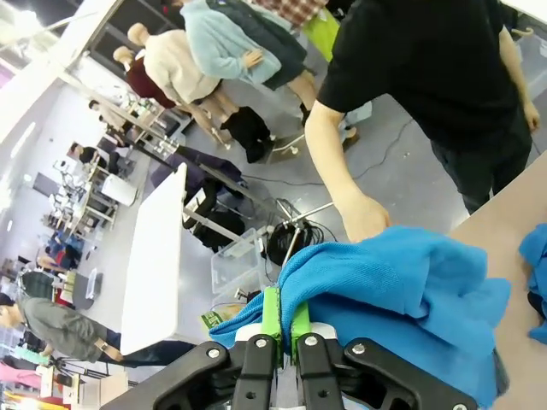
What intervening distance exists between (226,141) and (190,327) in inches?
83.26

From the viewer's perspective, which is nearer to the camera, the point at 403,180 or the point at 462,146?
the point at 462,146

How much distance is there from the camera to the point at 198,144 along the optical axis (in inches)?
166.89

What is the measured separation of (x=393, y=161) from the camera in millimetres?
1942

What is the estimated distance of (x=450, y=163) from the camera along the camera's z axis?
0.833m

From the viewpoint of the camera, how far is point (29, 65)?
4215 mm

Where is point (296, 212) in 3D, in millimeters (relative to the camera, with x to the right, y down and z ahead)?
(164, 57, 2342)

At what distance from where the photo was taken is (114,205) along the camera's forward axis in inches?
238.44

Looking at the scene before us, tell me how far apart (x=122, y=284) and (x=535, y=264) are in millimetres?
4793

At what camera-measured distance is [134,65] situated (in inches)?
107.87

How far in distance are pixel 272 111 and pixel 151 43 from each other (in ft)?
4.939

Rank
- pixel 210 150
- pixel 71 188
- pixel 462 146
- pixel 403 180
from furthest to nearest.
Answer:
pixel 71 188, pixel 210 150, pixel 403 180, pixel 462 146

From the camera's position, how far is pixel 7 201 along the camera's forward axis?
5.034 meters

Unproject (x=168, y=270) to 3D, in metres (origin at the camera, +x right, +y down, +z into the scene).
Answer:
(-0.547, 0.340, 1.523)

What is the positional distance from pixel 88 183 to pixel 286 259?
551.4 centimetres

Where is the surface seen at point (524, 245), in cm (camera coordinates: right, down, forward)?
(52.1, 8.6, 49.4)

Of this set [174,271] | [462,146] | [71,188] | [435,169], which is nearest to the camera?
[462,146]

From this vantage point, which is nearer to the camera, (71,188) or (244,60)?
(244,60)

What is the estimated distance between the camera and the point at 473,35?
50.2 cm

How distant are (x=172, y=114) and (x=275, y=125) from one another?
2.436 m

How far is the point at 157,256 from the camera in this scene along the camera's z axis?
1676 millimetres

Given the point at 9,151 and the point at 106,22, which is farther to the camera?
the point at 106,22

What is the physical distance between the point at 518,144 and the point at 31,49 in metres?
7.432
